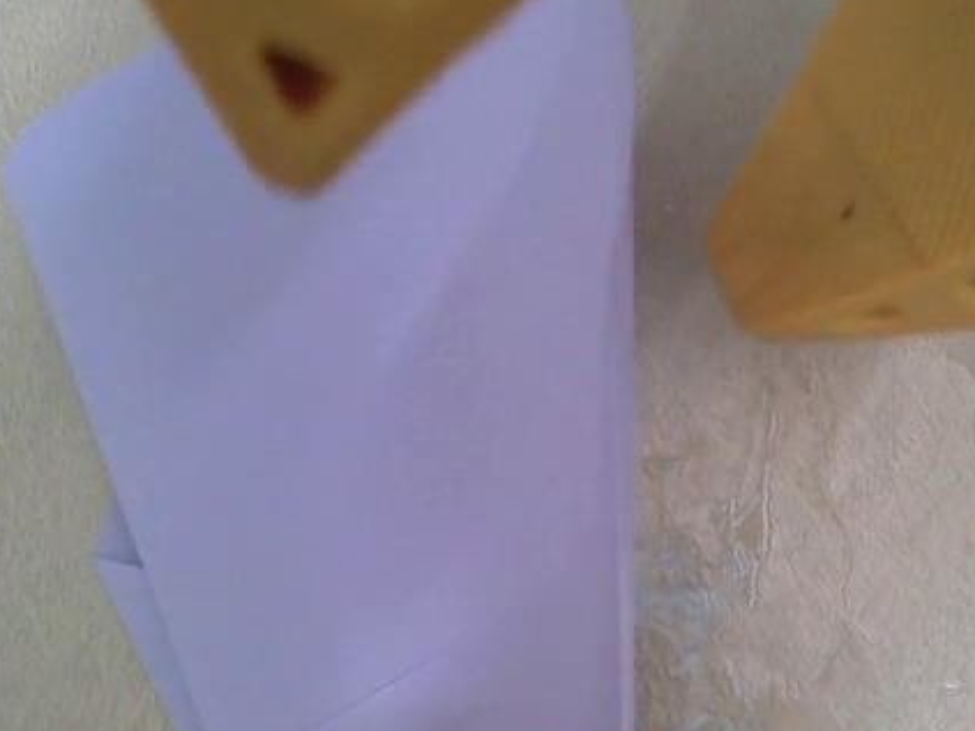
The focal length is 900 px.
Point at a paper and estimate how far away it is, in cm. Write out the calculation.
Pixel: (392, 416)
Opposite edges: (109, 473), (632, 473)
Apparent size = 632 − 109 = 523 px
Actual size ≈ 7.7 cm
Distance = focal length × actual size / apparent size = 900 × 7.7 / 523 = 13.3 cm
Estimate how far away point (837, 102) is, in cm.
9.0
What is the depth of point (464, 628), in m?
0.121
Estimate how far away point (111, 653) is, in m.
0.123
